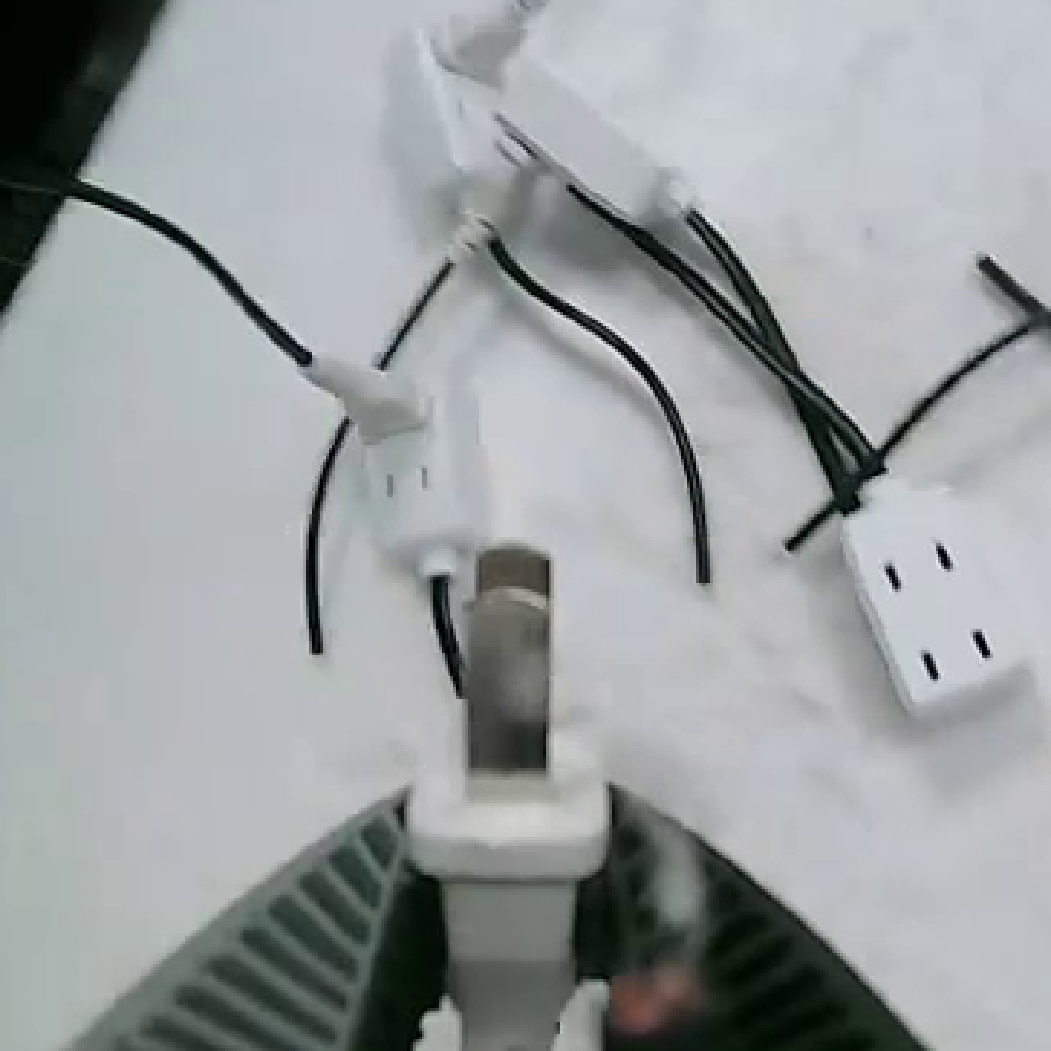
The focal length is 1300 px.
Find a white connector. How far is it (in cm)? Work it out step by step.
Pixel: (916, 555)
Endpoints: (881, 479), (972, 701)
Apparent span = sqrt((972 - 881)**2 + (701 - 479)**2) = 240 px
Actual span ~ 5.8 cm
Distance = focal length * actual span / apparent span = 1300 * 5.8 / 240 = 31.4 cm
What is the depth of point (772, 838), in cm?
32.5
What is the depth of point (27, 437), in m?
0.483
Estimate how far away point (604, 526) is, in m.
0.359
